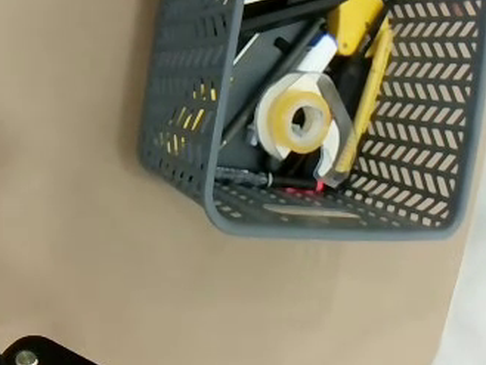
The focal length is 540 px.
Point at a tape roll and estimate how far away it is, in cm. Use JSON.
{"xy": [297, 117], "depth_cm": 38.3}
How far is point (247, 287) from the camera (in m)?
0.386
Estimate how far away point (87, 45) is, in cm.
36.0
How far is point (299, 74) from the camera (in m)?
0.378
